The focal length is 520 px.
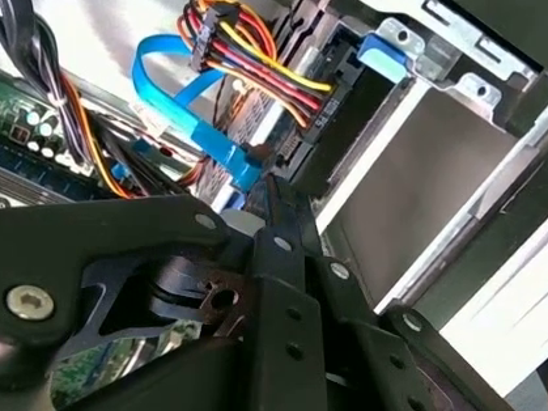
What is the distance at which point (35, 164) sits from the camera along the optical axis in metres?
0.319

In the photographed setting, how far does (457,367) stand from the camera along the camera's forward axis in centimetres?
11.3

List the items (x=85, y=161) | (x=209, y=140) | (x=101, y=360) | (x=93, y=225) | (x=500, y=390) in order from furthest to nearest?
1. (x=500, y=390)
2. (x=101, y=360)
3. (x=85, y=161)
4. (x=209, y=140)
5. (x=93, y=225)

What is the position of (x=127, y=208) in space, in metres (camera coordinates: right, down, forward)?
(-0.030, 0.001, 0.105)

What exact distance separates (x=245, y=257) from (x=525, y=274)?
1.223 feet

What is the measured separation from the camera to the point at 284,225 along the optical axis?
0.137m

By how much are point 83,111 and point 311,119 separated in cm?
14.2

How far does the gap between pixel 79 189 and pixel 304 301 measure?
0.844 ft

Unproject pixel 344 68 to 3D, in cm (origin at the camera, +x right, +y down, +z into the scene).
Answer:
(2.4, -4.7, 18.6)

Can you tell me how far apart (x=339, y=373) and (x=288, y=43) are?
6.71 inches

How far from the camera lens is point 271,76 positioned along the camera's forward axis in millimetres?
179

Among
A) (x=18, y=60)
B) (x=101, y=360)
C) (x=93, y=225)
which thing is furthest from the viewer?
(x=101, y=360)

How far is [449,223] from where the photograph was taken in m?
0.201

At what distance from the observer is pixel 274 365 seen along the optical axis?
0.080m

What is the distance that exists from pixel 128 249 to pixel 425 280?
144mm

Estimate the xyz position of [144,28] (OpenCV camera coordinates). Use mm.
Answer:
(-79, -108, 318)

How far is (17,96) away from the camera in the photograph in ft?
1.023

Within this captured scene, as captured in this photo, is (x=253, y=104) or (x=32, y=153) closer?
(x=253, y=104)

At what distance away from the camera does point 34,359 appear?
67mm

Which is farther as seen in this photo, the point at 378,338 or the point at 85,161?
the point at 85,161

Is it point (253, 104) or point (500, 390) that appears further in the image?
point (500, 390)

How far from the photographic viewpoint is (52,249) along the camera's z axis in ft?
0.276

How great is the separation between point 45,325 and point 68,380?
15.48 inches
